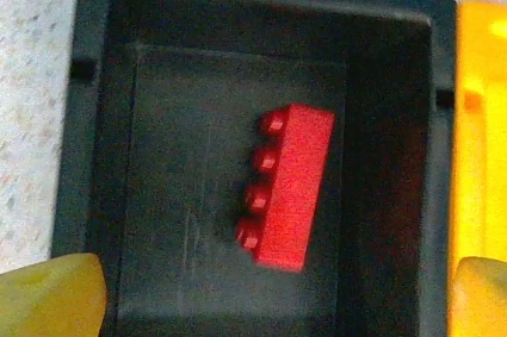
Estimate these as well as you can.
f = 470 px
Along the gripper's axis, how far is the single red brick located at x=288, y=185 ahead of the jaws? approx. 8.4 cm
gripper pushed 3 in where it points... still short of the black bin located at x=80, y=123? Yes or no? no
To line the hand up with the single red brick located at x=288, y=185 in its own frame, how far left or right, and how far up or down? right: 0.4 cm; down: 3.7 cm
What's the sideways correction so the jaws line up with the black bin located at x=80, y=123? left: 5.5 cm
